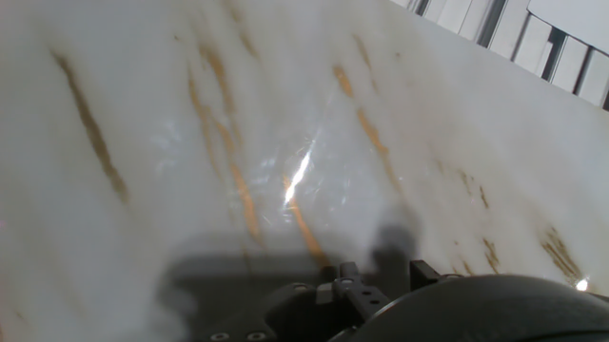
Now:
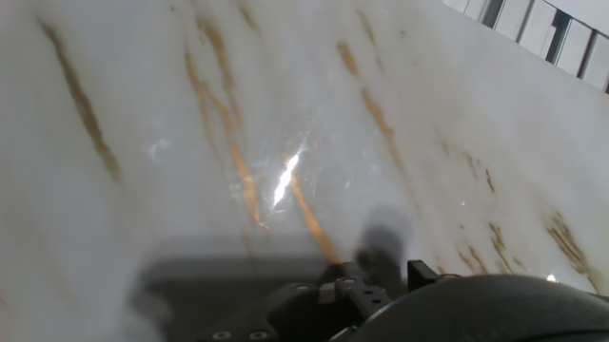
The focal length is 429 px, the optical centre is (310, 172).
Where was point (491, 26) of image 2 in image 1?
[486, 45]
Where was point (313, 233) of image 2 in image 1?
[310, 249]
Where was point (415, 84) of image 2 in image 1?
[409, 103]
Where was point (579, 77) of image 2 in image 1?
[575, 93]
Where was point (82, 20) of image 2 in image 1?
[92, 50]
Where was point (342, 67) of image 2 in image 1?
[338, 89]
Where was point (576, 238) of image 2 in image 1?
[571, 253]
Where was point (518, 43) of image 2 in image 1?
[513, 61]
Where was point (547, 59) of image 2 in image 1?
[543, 76]
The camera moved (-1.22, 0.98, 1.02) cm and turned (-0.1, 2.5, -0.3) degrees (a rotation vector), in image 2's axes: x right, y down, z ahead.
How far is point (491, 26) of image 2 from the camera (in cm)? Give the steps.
Same point in image 1: (486, 45)
Lens distortion: small
With the camera's turn undone = (486, 45) rotated by (0.1, -2.5, 0.3) degrees = (465, 47)
Disparity in x = 465 - 491 = -26 px
Pixels from centre = 465 - 310 = 155 px
Depth = (focal length × move right - pixels from centre × move ahead) / disparity = (429 × (-1.22) - 155 × 1.02) / (-26) = (-523.38 - 158.1) / (-26) = -681.48 / (-26) = 26.2 cm
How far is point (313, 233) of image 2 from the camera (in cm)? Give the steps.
Same point in image 1: (310, 249)
Lens distortion: small
With the camera's turn undone = (310, 249) rotated by (0.1, -2.5, 0.3) degrees = (291, 248)
Disparity in x = 291 - 313 = -22 px
Pixels from centre = 291 - 310 = -19 px
Depth = (focal length × move right - pixels from centre × move ahead) / disparity = (429 × (-1.22) - (-19) × 1.02) / (-22) = (-523.38 - (-19.38)) / (-22) = -504 / (-22) = 22.9 cm
